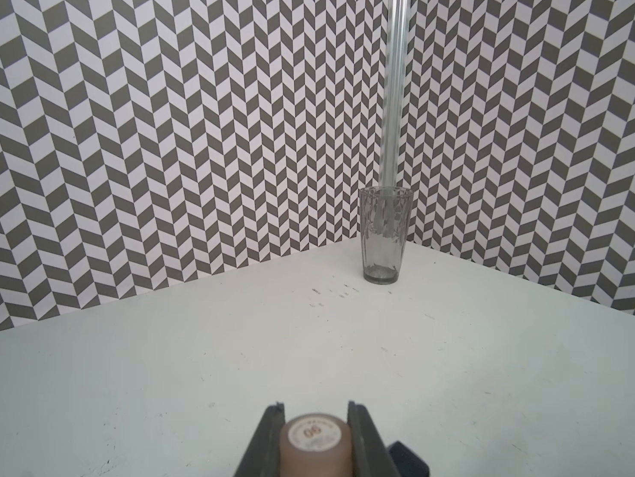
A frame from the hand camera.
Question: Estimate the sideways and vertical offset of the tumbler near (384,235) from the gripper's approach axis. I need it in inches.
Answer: It's 4.7 inches right and 3.6 inches down in the gripper's frame.

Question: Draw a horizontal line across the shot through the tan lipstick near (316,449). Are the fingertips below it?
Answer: No.

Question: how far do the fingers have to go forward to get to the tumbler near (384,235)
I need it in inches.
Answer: Approximately 13.3 inches.

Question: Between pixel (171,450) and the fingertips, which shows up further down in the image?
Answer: Pixel (171,450) is further down in the image.

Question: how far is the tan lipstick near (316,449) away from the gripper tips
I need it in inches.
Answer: 1.0 inches.

